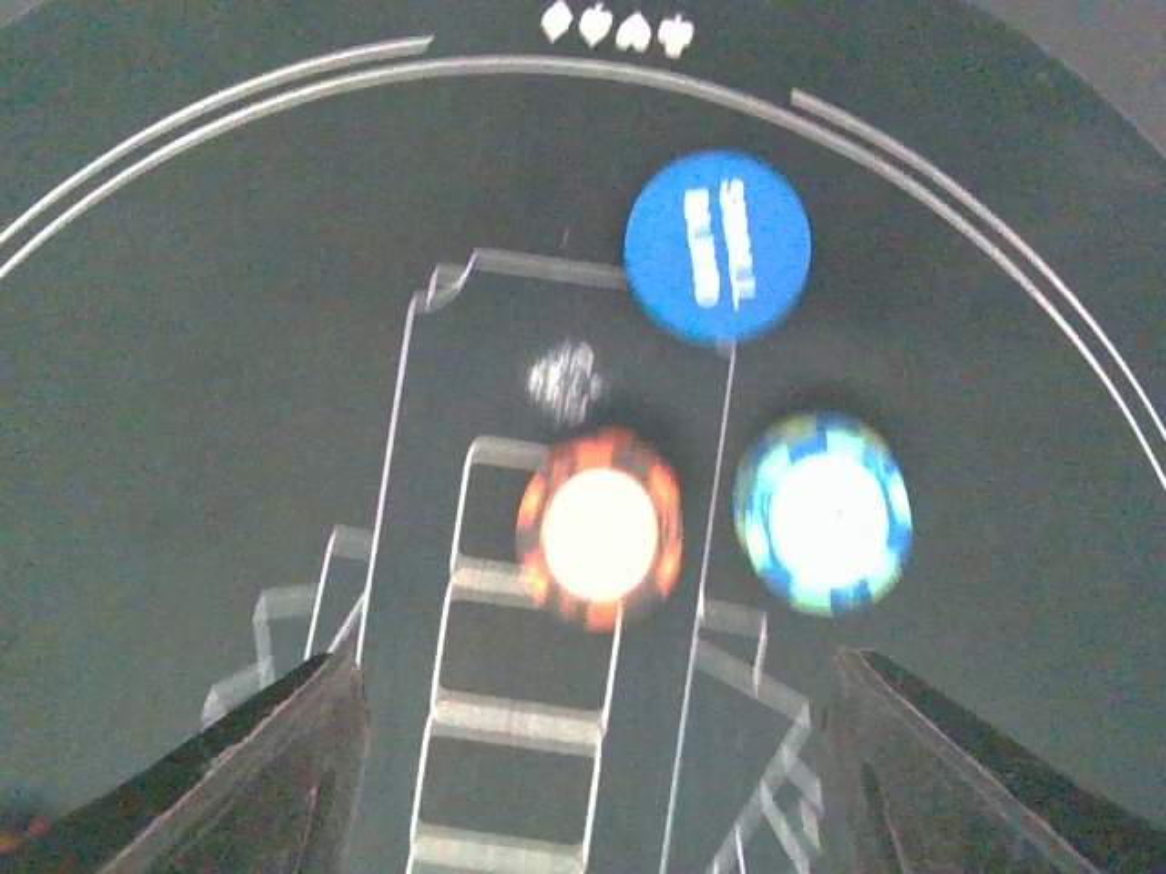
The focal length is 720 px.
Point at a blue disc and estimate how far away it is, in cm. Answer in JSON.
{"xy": [718, 228], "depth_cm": 18.6}
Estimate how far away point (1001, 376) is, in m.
0.190
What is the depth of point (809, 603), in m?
0.172
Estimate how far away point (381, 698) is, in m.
0.186
